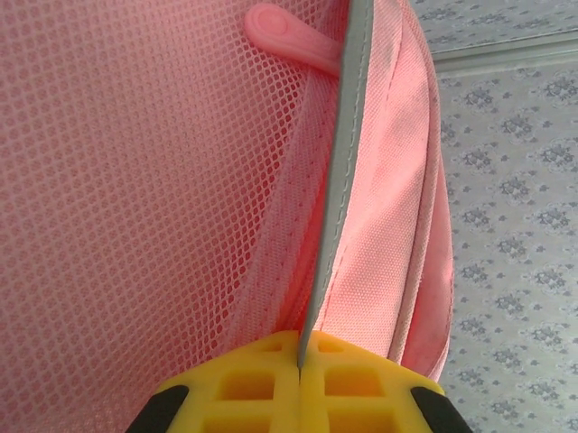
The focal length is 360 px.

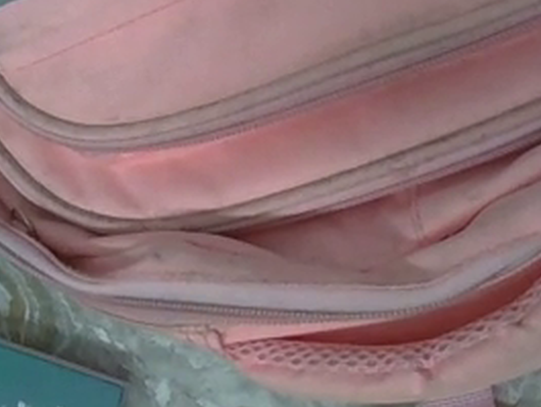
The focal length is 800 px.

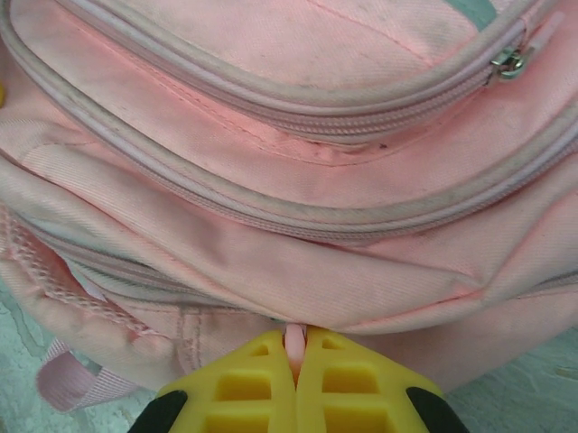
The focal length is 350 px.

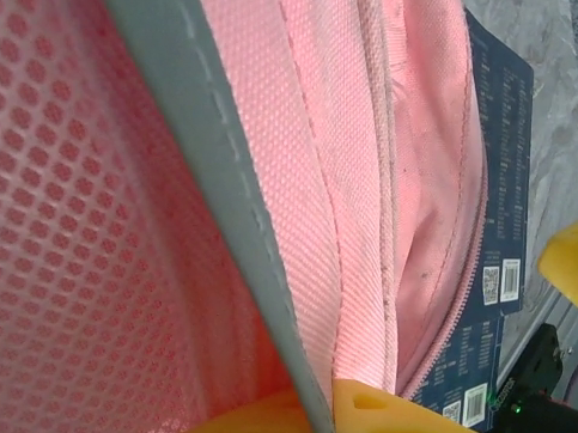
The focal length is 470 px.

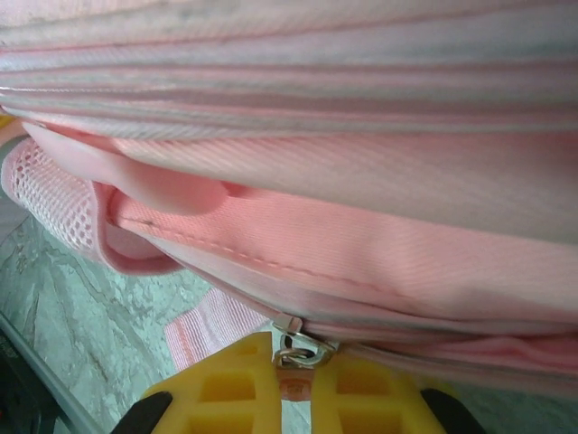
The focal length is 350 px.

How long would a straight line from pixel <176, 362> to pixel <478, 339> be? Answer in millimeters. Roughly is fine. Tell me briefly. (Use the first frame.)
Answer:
roughly 791 mm
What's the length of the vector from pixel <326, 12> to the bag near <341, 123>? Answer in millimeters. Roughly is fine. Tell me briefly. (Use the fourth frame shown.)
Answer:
About 24 mm, straight-line.
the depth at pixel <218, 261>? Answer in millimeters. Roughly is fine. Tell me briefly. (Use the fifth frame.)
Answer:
The camera is 77 mm from pixel <218, 261>.
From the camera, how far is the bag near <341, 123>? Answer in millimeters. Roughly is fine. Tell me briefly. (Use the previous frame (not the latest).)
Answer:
I'd say 105 mm.
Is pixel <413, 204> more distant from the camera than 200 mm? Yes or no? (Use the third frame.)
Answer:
no
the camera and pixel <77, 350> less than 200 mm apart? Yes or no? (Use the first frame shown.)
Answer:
yes
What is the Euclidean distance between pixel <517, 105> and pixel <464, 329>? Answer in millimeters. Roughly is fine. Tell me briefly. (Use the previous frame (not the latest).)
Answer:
Looks like 163 mm.
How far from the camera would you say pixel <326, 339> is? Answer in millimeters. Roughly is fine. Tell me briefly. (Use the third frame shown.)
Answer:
It's about 85 mm away.
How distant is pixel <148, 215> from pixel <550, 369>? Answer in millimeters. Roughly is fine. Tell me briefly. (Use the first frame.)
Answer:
It's about 860 mm.
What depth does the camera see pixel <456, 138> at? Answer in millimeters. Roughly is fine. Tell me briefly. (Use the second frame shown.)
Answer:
The depth is 220 mm.
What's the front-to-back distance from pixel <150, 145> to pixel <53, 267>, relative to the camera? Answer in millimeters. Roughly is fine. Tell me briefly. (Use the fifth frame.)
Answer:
By about 196 mm.
